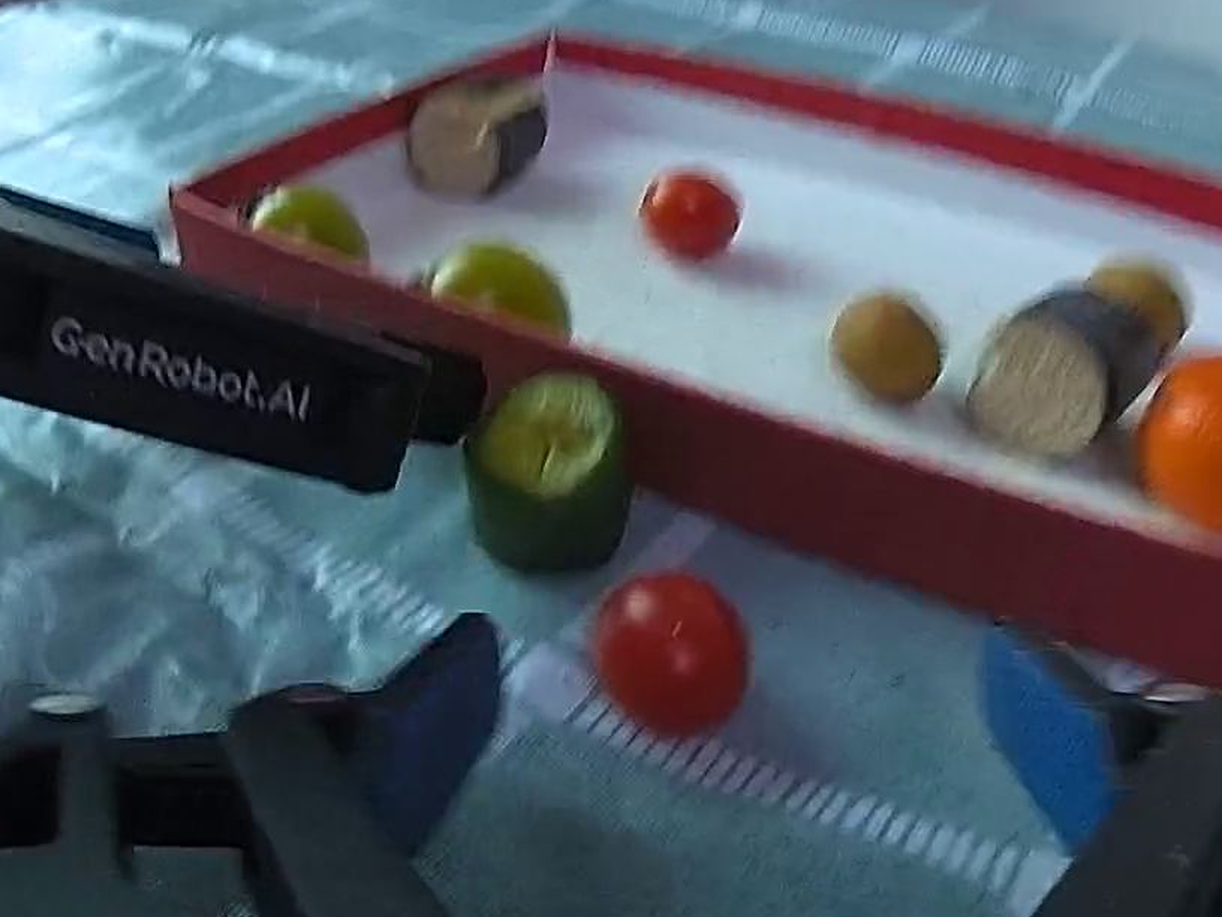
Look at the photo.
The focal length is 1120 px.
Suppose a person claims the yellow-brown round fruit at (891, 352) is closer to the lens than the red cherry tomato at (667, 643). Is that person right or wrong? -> Wrong
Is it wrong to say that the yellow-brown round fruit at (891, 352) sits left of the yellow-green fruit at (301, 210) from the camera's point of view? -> Yes
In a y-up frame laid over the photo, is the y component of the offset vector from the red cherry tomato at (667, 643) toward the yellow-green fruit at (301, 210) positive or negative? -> Positive
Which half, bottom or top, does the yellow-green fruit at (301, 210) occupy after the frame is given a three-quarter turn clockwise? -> Bottom
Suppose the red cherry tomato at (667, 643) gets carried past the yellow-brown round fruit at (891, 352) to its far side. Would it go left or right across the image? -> Right
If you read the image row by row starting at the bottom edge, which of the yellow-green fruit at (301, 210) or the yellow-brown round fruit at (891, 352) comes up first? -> The yellow-brown round fruit
